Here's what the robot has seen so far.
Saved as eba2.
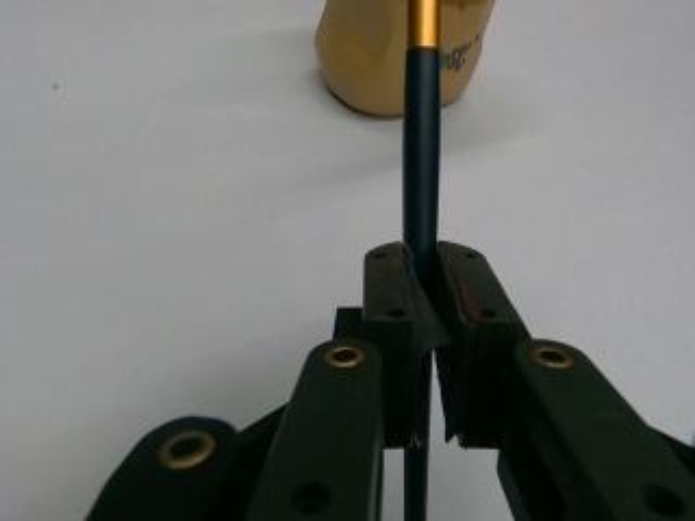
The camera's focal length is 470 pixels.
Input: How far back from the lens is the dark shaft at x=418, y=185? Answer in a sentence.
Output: The dark shaft at x=418, y=185 sits about 91 millimeters away.
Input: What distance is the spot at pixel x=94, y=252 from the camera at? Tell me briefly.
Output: Somewhere near 166 millimeters.
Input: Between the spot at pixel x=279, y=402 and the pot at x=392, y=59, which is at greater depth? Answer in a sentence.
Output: The pot at x=392, y=59 is the farther one.
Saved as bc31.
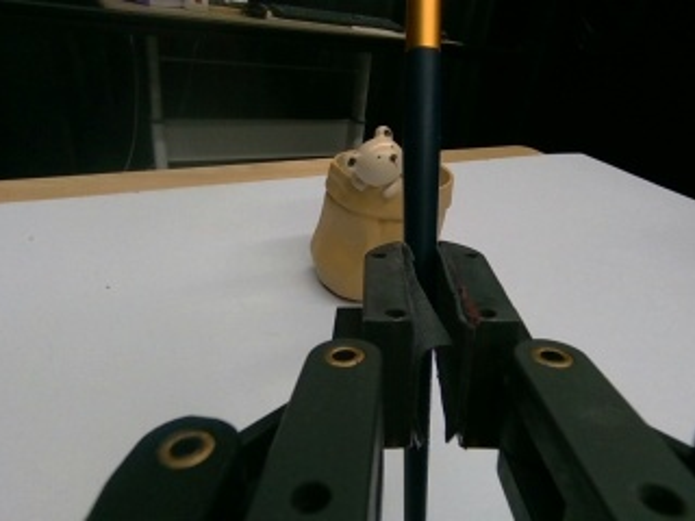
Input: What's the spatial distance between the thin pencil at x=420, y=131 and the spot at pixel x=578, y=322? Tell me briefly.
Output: Estimated: 266 millimeters.
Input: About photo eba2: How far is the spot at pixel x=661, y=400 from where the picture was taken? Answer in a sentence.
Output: Its depth is about 155 millimeters.
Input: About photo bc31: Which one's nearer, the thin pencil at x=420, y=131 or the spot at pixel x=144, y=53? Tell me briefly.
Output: The thin pencil at x=420, y=131, I think.
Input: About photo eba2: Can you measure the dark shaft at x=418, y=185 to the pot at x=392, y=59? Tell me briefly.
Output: Estimated: 141 millimeters.
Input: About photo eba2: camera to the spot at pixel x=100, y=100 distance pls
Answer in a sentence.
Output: It's 219 millimeters away.
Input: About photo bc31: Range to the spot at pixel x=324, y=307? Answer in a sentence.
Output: The spot at pixel x=324, y=307 sits about 289 millimeters away.
